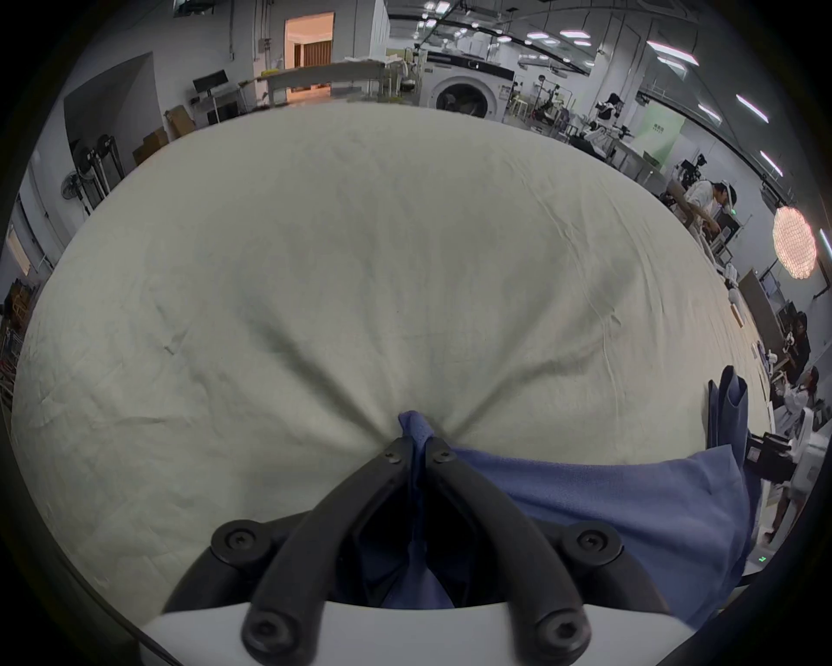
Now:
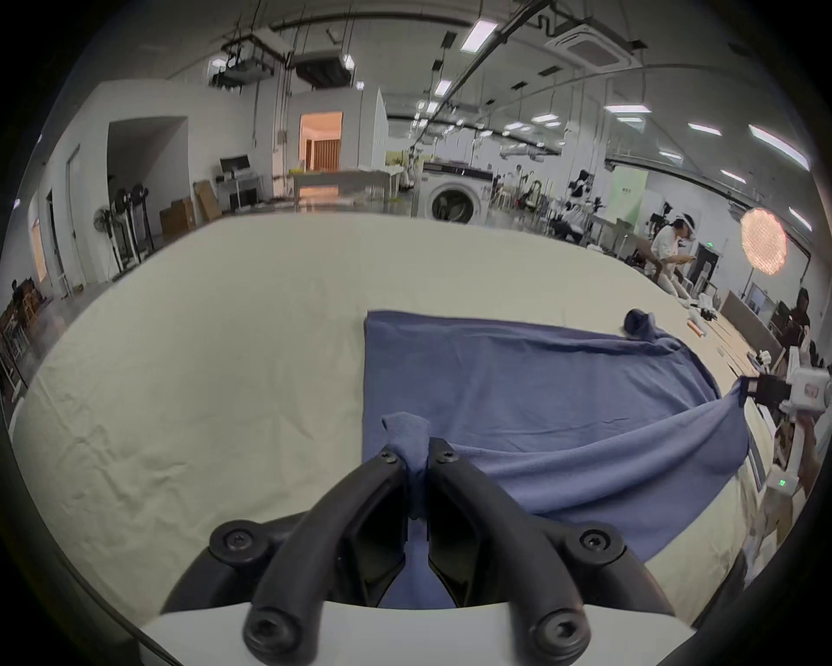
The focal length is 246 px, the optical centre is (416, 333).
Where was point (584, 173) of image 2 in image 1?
[614, 97]
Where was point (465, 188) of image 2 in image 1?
[478, 84]
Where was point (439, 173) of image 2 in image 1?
[447, 65]
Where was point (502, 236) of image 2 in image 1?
[531, 137]
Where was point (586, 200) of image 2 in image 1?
[613, 125]
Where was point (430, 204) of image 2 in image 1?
[435, 97]
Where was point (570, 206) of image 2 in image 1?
[594, 126]
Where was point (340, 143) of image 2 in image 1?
[332, 44]
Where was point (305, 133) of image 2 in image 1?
[291, 39]
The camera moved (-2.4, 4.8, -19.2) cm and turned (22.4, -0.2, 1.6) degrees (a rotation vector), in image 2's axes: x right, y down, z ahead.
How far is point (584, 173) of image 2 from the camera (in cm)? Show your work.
Same point in image 1: (614, 97)
Lens distortion: too large to triangulate
Depth by eye ≈ 342.1 cm
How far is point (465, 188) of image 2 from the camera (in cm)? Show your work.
Same point in image 1: (478, 84)
Lens distortion: too large to triangulate
Depth by eye ≈ 172.4 cm
